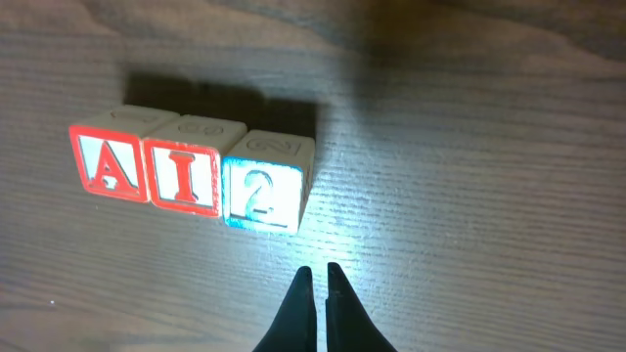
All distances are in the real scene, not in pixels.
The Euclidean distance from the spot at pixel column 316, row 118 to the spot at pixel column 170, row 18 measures 69mm.
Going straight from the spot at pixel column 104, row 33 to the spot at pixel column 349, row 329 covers 146mm.
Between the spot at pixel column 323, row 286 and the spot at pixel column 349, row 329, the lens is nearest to the spot at pixel column 349, row 329.
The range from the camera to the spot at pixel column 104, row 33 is 130mm.
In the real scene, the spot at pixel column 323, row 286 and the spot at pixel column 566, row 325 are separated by 123mm, point to point.
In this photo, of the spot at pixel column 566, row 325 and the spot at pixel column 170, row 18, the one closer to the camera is the spot at pixel column 170, row 18.
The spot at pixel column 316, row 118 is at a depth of 132mm.
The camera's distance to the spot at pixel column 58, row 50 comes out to 137mm.
